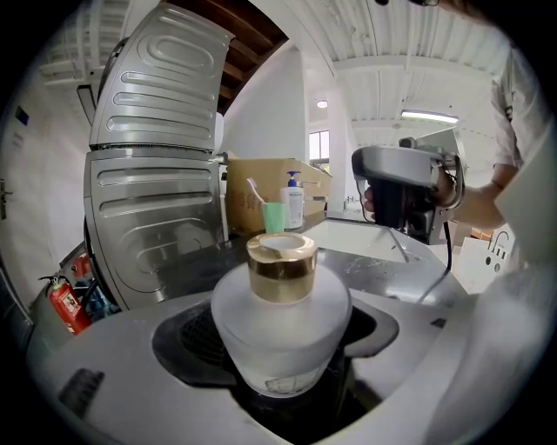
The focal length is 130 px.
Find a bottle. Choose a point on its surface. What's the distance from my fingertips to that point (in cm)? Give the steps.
Where the fingertips would meet: at (288, 282), depth: about 11.0 cm
Bottle: at (291, 194), depth: about 43.0 cm
Ahead = object depth - fingertip depth = 43.0 - 11.0 = 32.0 cm
Right of the fingertips: about 3.1 cm
Down from the fingertips: about -14.8 cm
Straight-line distance = sqrt(ahead^2 + right^2 + down^2) = sqrt(32.0^2 + 3.1^2 + (-14.8)^2) = 35.4 cm
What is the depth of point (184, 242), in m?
0.450
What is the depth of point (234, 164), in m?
0.759
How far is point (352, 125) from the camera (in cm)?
270.5
